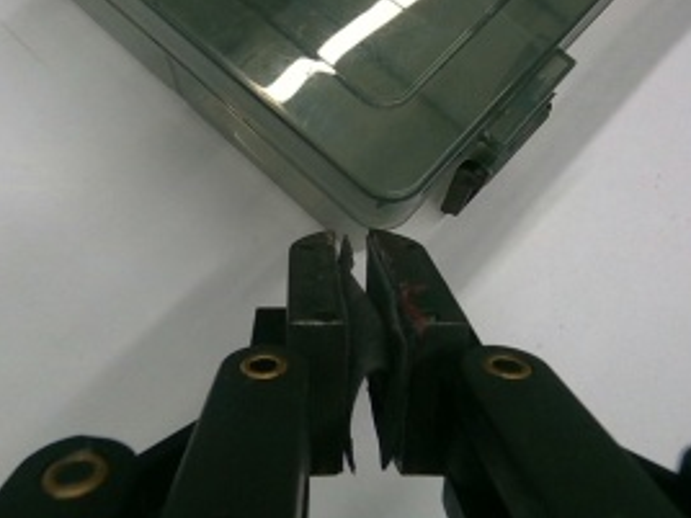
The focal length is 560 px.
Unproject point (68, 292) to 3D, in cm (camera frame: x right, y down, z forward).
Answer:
(-10.7, 1.3, 20.7)

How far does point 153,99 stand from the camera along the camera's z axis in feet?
0.804

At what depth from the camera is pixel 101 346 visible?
203 millimetres

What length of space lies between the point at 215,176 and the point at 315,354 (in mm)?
173

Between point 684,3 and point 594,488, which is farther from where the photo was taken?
point 684,3

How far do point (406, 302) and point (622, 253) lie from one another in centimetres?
20.1

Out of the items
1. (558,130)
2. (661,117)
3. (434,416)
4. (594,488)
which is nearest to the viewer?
(594,488)

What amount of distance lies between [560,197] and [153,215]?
0.178m

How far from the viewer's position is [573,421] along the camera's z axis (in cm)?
6.7

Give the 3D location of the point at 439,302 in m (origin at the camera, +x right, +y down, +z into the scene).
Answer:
(0.014, 0.007, 0.089)

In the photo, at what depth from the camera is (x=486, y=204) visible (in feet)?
0.815

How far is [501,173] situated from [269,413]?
0.700 ft

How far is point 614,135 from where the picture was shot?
0.304m

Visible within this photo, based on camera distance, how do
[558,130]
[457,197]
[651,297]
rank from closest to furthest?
[457,197], [651,297], [558,130]

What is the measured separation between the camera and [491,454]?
6.6 centimetres

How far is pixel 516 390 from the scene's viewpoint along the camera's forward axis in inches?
2.84

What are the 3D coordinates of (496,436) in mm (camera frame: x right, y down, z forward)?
(17, 20, 66)

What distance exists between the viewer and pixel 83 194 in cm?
22.1

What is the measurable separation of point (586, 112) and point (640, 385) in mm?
152

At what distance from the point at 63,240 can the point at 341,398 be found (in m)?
0.173

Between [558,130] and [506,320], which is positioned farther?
[558,130]

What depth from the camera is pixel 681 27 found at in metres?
0.360
